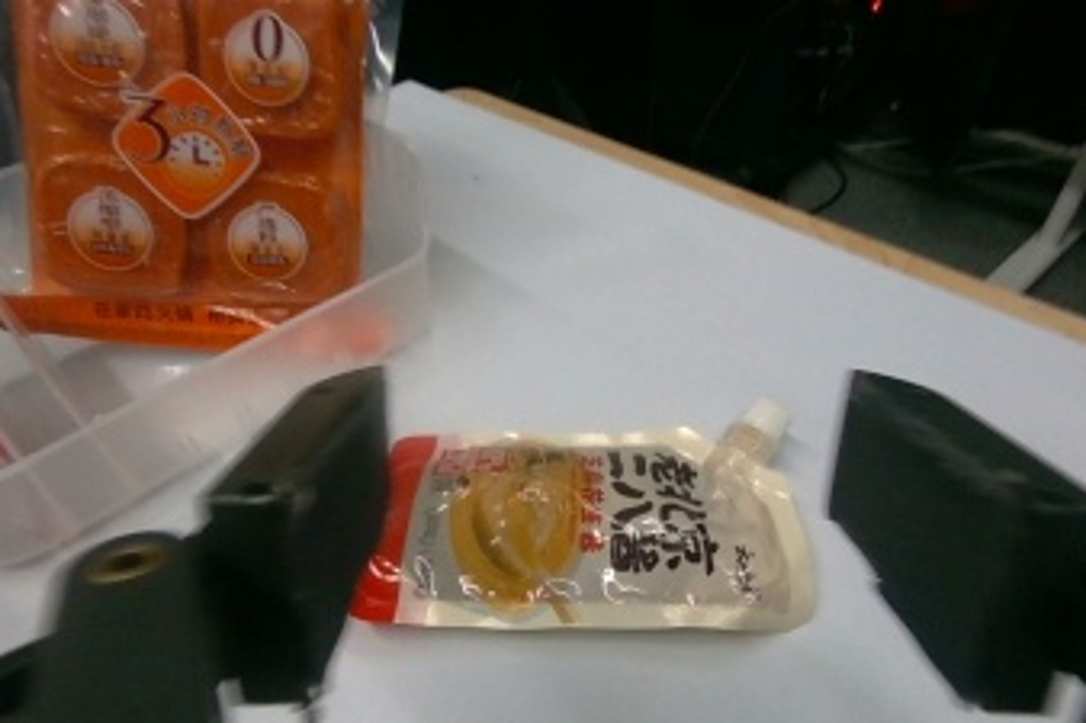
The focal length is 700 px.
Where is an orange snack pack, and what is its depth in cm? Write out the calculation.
Pixel: (191, 98)
Opposite edges: (27, 166), (361, 175)
Apparent span = √((361 - 27)² + (175 - 166)²) = 334 px
True span ≈ 14.4 cm
Depth = focal length × true span / apparent span = 700 × 14.4 / 334 = 30.2 cm
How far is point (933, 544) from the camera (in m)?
0.074
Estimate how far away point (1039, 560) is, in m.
0.063
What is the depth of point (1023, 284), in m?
1.345
